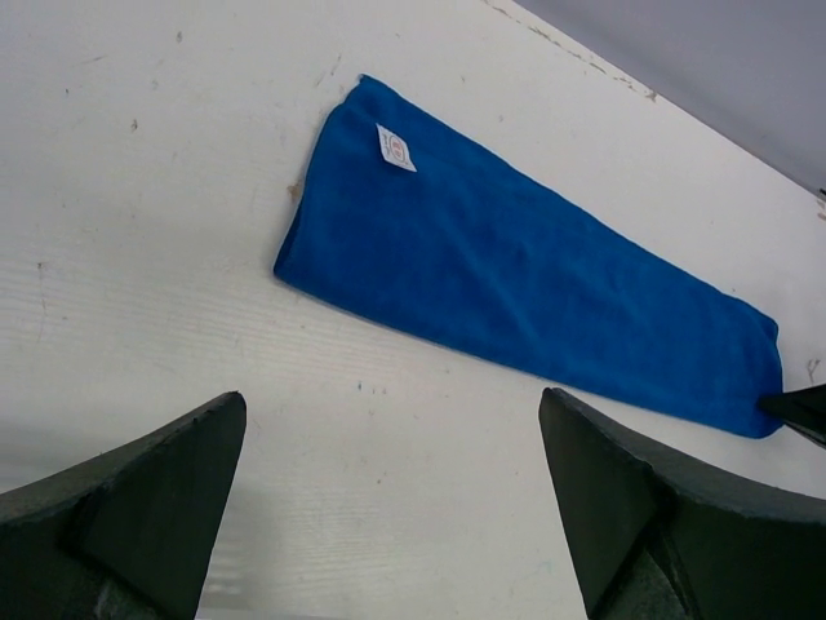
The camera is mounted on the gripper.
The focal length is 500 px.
[INFO] gripper tip distance to the blue towel at pixel (x=420, y=233): 22.6 centimeters
